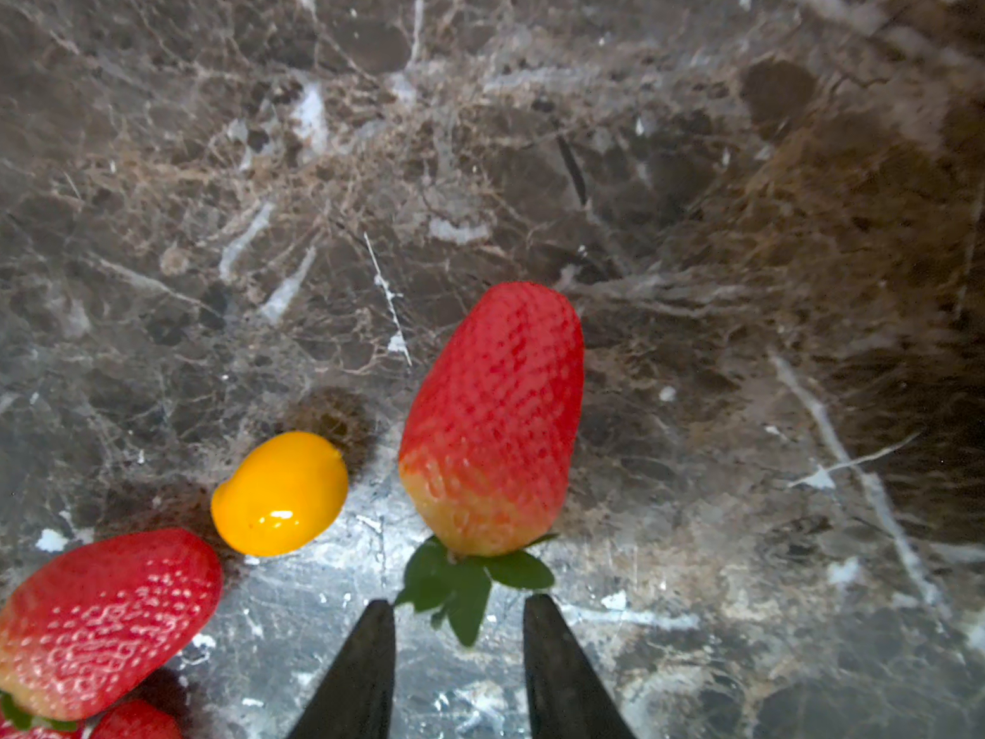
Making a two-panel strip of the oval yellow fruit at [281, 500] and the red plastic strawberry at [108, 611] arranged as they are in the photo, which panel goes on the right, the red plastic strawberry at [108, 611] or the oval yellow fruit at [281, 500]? the oval yellow fruit
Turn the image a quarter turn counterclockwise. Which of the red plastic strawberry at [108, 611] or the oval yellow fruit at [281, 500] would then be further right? the red plastic strawberry
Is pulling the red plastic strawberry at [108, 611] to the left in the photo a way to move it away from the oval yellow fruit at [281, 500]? yes
